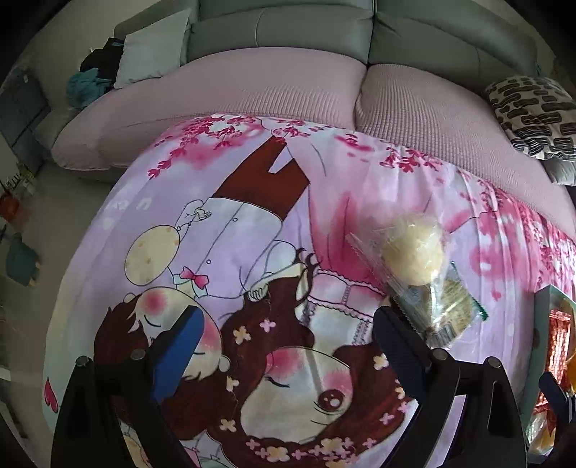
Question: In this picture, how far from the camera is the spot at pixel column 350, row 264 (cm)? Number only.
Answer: 17.5

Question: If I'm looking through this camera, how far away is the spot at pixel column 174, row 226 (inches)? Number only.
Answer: 7.5

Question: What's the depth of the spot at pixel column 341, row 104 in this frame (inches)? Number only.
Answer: 13.4

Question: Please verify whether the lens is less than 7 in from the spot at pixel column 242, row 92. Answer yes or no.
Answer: no

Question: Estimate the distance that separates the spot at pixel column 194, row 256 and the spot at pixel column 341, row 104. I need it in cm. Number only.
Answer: 36.5

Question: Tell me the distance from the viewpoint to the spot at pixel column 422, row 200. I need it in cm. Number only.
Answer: 20.2

